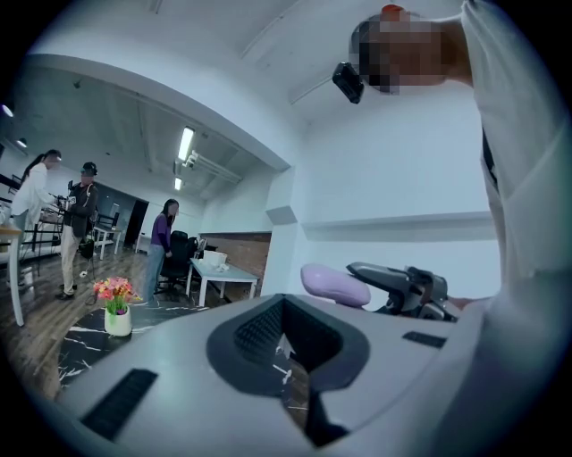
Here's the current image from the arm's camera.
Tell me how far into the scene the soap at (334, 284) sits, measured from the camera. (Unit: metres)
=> 0.14 m
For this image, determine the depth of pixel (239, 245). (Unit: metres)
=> 2.58 m
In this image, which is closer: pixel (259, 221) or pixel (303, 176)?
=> pixel (303, 176)
